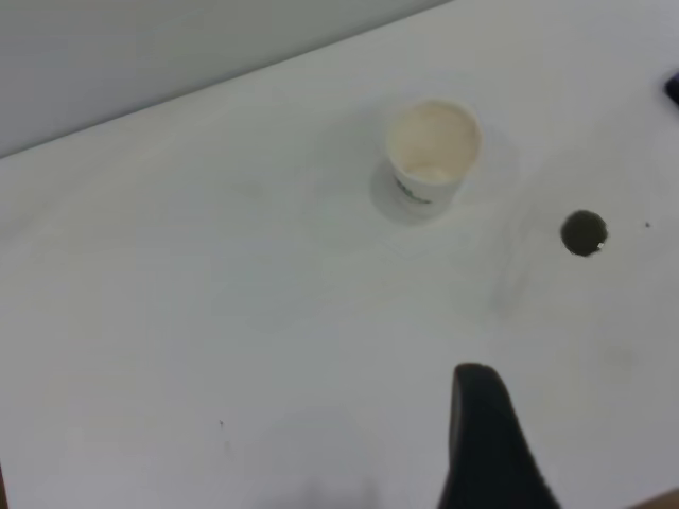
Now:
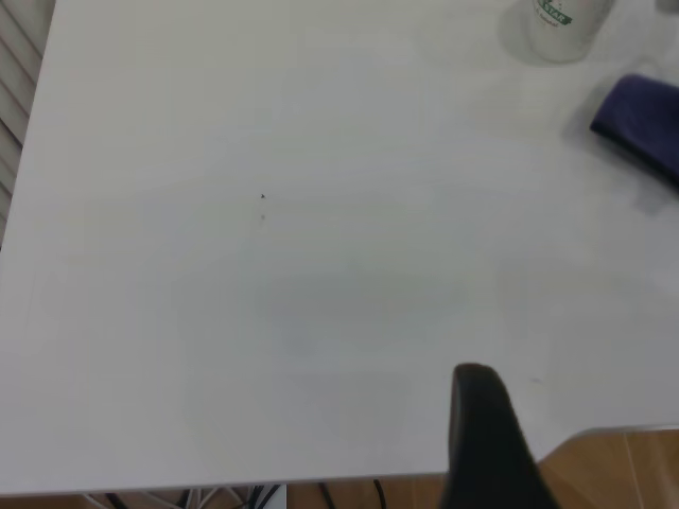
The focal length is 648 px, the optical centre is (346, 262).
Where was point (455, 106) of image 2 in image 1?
[358, 285]
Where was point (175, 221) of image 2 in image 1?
[156, 471]
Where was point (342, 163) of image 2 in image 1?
[280, 370]
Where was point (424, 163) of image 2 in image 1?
[348, 349]
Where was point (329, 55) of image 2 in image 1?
[236, 265]
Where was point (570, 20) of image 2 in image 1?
[430, 201]
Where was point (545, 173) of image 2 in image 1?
[447, 329]
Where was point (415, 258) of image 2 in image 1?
[366, 441]
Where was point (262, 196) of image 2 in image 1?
[223, 423]
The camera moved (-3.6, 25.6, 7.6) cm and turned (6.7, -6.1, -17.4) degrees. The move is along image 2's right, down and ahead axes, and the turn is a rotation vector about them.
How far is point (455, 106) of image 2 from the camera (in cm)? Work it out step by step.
In image 1: (358, 285)
Lens distortion: small
Corrected for the turn = (358, 285) rotated by (-6.7, 6.1, 17.4) degrees = (408, 374)
Shift in y = 374 - 106 = 268 px
Pixels from centre = 374 - 262 = 112 px
Depth = (focal length * move down - pixels from centre * move ahead) / shift = (648 * 25.6 - 112 * 7.6) / 268 = (16588.8 - 851.2) / 268 = 15737.6 / 268 = 58.7 cm
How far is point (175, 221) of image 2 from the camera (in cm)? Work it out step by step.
In image 1: (156, 471)
Lens distortion: small
Corrected for the turn = (156, 471) rotated by (-6.7, 6.1, 17.4) degrees = (157, 491)
Shift in y = 491 - 221 = 270 px
Pixels from centre = 491 - 262 = 229 px
Depth = (focal length * move down - pixels from centre * move ahead) / shift = (648 * 25.6 - 229 * 7.6) / 270 = (16588.8 - 1740.4) / 270 = 14848.4 / 270 = 55.0 cm
